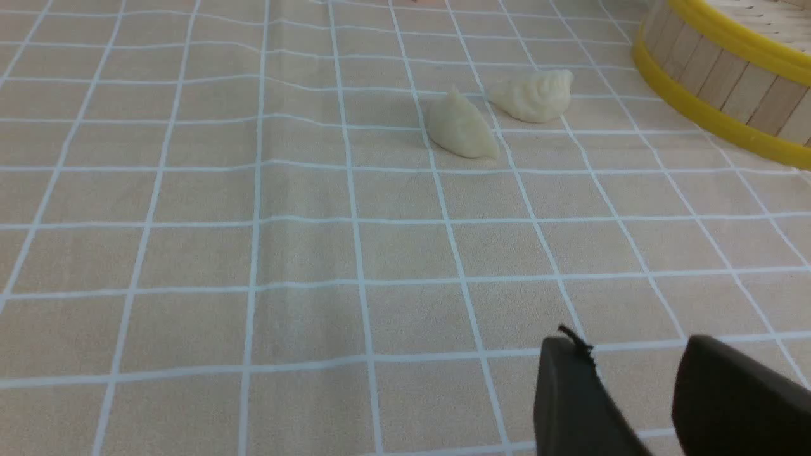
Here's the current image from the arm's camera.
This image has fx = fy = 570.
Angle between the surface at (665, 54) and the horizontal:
89 deg
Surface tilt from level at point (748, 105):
90 deg
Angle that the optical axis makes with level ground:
45 deg
